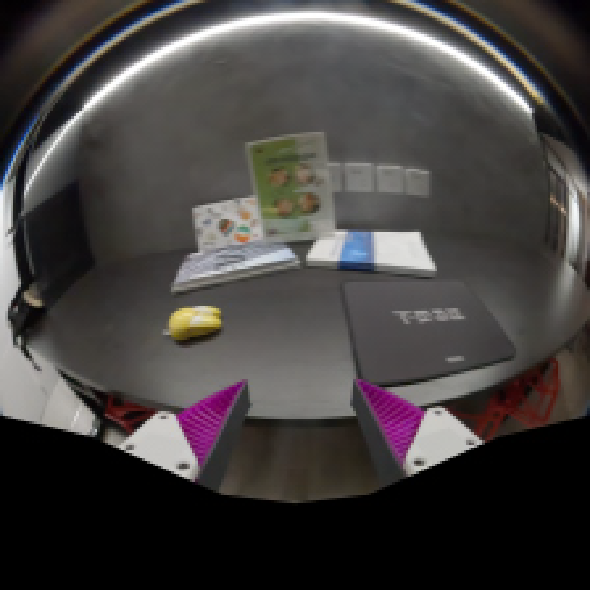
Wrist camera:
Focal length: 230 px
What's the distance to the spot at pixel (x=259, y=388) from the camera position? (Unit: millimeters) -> Around 261 millimeters.
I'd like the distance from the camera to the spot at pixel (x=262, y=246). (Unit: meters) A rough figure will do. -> Around 0.65 meters.
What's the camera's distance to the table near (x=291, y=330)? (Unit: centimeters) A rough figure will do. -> Around 35 centimeters.
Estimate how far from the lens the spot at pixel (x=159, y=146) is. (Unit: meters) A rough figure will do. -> Around 0.57 meters.
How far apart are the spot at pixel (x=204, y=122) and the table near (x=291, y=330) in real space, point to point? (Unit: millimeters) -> Around 699 millimeters.
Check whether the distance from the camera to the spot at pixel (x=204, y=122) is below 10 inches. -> No.
